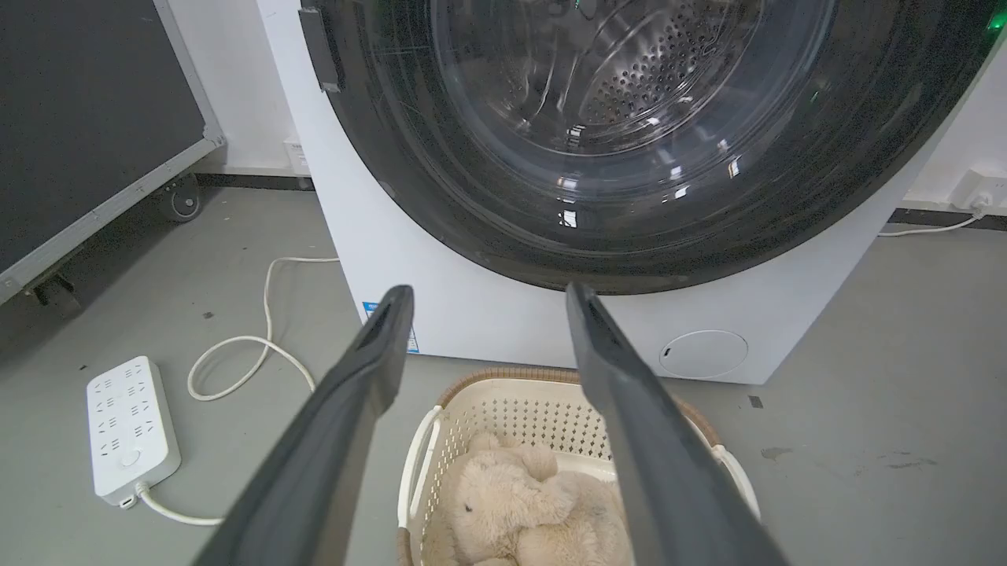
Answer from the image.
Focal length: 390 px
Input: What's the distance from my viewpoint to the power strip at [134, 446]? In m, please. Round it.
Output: 0.51 meters
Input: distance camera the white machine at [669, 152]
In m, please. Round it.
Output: 0.38 meters
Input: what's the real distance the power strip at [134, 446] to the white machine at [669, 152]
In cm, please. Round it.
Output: 78 centimeters
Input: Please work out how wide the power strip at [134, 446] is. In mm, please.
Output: 110 millimeters
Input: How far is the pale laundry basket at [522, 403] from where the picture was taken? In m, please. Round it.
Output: 0.47 meters
